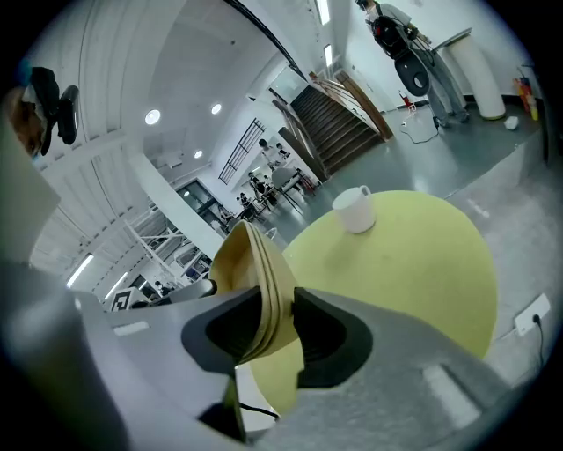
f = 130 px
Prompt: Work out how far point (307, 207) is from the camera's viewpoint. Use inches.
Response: 88.9 in

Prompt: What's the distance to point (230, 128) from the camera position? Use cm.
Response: 604.2 cm

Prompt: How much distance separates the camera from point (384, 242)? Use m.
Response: 0.238 m

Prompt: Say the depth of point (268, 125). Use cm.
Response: 217.9 cm

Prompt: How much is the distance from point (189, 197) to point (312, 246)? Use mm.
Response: 8316 mm

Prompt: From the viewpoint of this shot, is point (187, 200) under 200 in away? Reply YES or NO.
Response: NO

